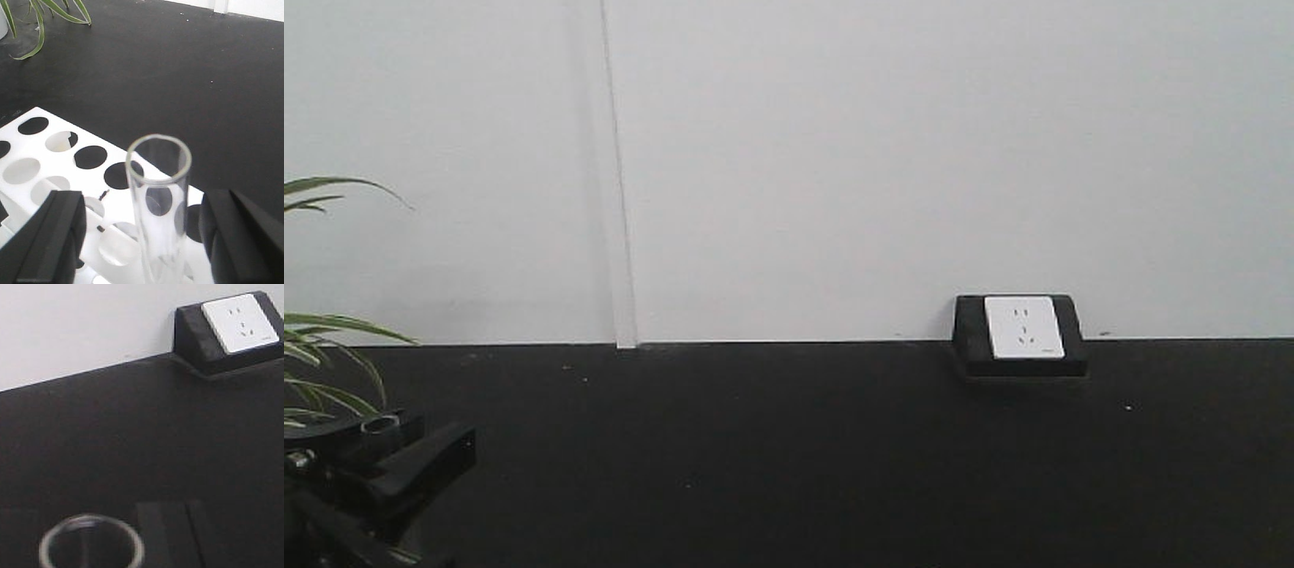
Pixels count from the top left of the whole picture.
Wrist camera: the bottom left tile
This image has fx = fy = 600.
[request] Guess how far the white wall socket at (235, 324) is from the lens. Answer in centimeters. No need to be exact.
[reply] Close to 84 centimeters.
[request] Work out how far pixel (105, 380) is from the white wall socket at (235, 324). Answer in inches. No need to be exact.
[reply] It's about 8 inches.
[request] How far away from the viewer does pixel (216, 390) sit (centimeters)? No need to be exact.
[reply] It's about 79 centimeters away.
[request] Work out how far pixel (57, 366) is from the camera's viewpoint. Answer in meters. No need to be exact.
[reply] I'd estimate 0.79 meters.
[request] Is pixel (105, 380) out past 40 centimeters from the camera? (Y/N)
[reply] Y
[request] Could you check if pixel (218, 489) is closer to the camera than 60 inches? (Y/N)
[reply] Y
